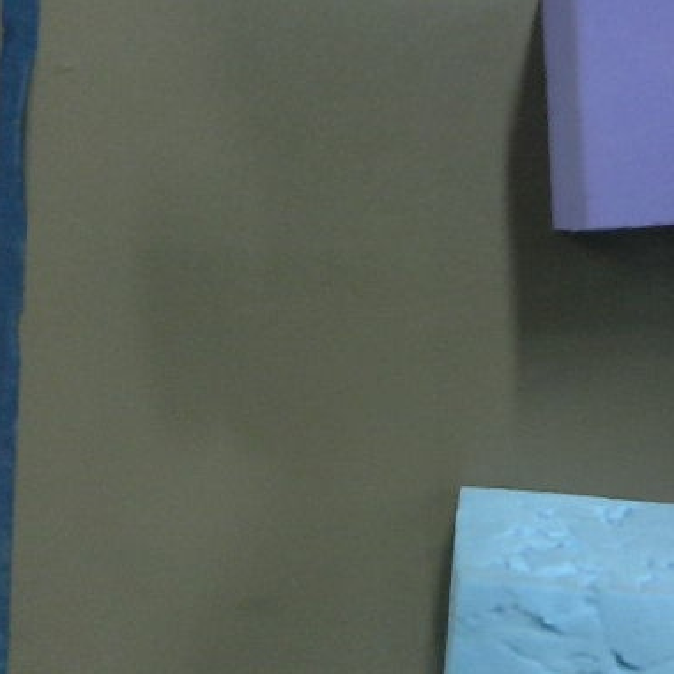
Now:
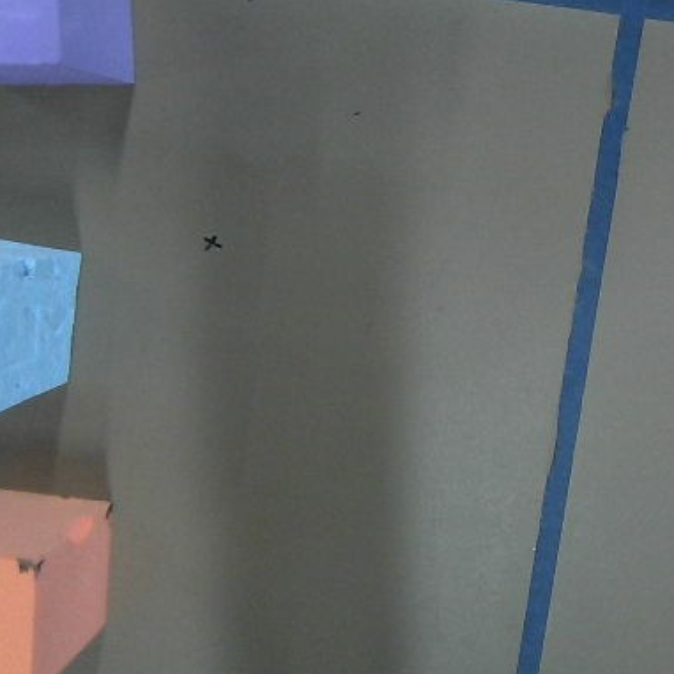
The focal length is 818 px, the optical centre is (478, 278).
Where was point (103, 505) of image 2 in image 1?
out of view
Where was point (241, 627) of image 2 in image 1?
out of view
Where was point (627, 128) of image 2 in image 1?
out of view
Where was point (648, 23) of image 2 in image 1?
out of view
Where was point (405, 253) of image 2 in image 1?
out of view
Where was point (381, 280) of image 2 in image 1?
out of view
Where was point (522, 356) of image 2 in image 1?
out of view
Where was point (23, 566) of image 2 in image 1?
out of view
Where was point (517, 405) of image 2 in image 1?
out of view
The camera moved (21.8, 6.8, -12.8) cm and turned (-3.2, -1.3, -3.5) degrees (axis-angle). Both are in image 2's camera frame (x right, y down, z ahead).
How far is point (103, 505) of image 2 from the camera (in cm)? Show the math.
In image 1: out of view, so can't triangulate
Depth ≈ 37.3 cm
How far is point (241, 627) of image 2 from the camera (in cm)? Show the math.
In image 1: out of view, so can't triangulate
Depth ≈ 38.0 cm
